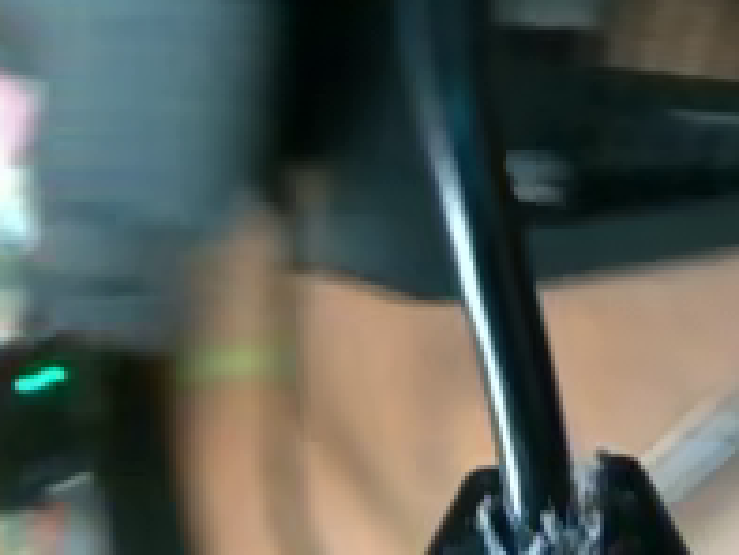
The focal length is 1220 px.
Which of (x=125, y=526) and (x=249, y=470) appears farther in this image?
(x=125, y=526)

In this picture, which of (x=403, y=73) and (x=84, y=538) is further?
(x=84, y=538)

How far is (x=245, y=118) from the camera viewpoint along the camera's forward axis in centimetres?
11.0

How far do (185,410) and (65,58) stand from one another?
1.097ft

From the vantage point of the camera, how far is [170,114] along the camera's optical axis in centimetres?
11.0

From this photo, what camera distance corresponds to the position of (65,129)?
0.112 meters

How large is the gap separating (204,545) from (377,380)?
0.130m

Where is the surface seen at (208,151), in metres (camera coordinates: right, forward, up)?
(-0.014, 0.112, 0.011)

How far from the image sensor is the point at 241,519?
38.1cm

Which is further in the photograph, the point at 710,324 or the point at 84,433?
the point at 84,433

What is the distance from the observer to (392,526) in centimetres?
29.4

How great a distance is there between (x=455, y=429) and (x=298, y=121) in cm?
16.1

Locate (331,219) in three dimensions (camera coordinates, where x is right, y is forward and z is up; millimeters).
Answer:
(-3, 127, 6)

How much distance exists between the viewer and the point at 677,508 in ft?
0.663

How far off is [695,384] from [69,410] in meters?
0.312

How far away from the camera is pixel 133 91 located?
10.9 centimetres

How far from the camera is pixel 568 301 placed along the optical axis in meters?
0.232

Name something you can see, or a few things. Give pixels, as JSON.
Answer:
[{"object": "black cable", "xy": [482, 238]}]
